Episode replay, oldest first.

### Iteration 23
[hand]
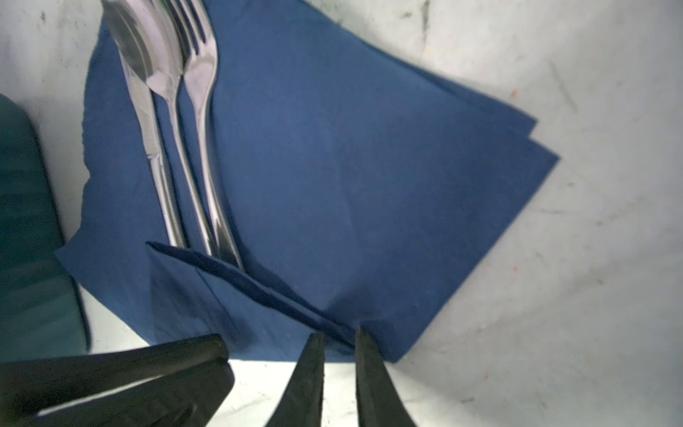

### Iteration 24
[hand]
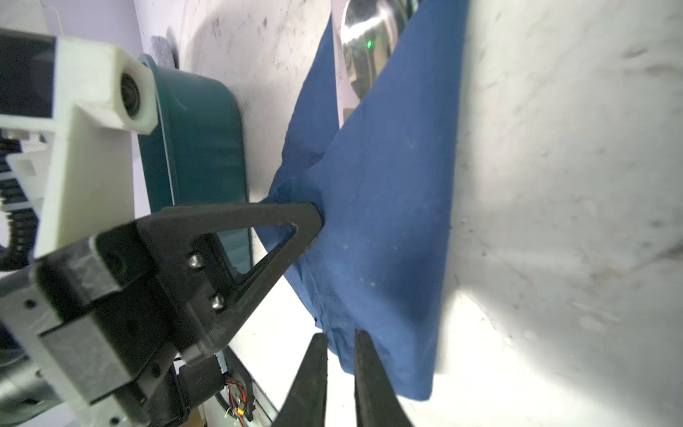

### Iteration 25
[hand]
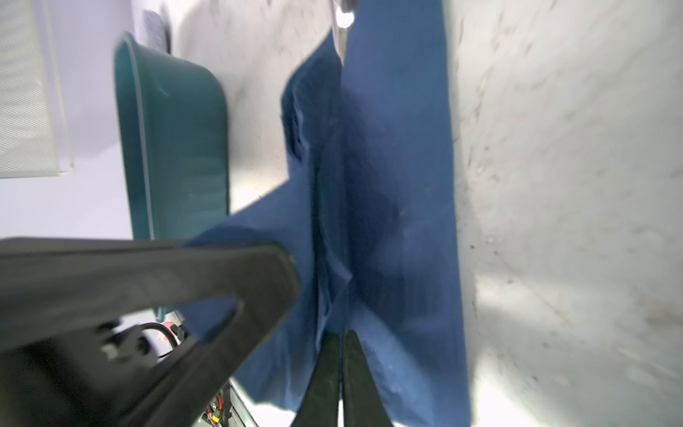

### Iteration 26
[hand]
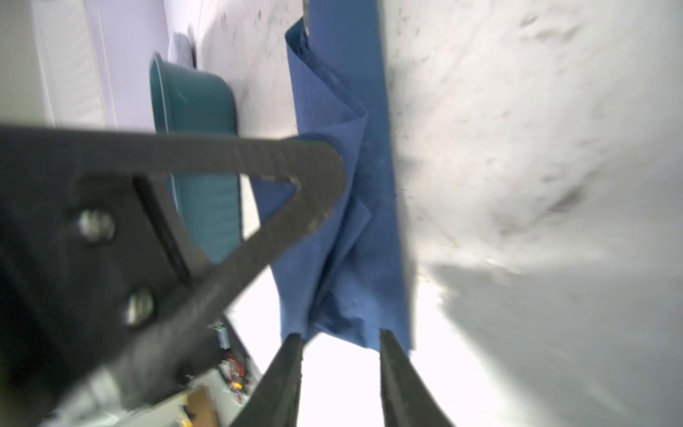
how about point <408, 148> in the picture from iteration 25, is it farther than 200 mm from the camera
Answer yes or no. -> No.
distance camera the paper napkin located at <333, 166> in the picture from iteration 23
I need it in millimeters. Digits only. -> 87
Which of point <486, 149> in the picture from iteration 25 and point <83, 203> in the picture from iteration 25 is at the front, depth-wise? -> point <486, 149> in the picture from iteration 25
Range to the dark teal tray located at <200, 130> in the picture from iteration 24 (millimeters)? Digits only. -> 196
